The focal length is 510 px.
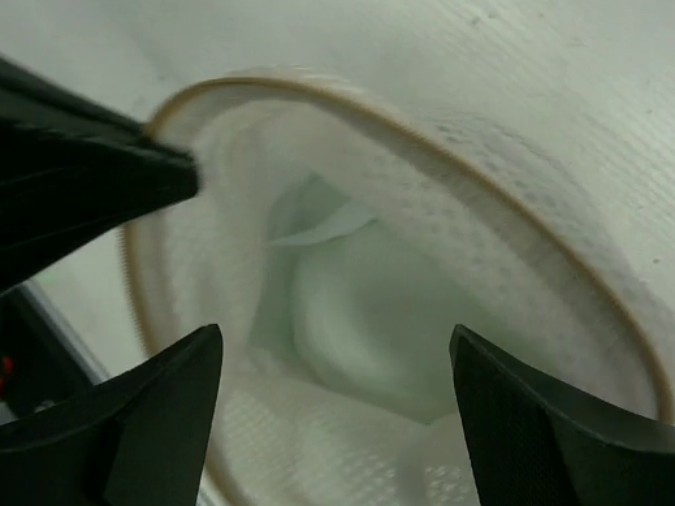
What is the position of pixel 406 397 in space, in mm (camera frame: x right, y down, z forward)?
(32, 66, 233)

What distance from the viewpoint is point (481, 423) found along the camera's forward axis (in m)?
0.112

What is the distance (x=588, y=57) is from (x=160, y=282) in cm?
17.9

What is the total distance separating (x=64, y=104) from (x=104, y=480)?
0.311ft

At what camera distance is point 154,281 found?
0.167m

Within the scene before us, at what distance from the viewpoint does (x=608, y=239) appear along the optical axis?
0.202m

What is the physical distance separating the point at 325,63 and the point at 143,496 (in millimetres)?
201

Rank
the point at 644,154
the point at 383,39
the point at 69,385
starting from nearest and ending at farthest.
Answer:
the point at 644,154 < the point at 383,39 < the point at 69,385

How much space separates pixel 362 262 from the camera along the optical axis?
23.4 centimetres

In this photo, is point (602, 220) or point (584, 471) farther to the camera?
point (602, 220)

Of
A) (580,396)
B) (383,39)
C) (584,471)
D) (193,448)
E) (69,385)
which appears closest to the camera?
(584,471)

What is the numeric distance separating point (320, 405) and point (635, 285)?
0.148m

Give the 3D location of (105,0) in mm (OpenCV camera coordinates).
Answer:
(-129, -140, 283)

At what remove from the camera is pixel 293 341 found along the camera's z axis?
0.853ft

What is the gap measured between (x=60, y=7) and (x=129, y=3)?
0.053 m

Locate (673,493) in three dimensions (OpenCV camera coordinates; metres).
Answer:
(0.034, 0.024, 0.051)

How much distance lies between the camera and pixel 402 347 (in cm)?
23.2

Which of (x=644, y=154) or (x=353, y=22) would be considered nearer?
(x=644, y=154)

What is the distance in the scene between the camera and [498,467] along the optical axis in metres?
0.101

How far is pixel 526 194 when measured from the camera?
0.693ft

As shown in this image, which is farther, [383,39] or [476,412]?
[383,39]

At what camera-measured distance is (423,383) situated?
0.751ft

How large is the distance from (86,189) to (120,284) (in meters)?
0.191
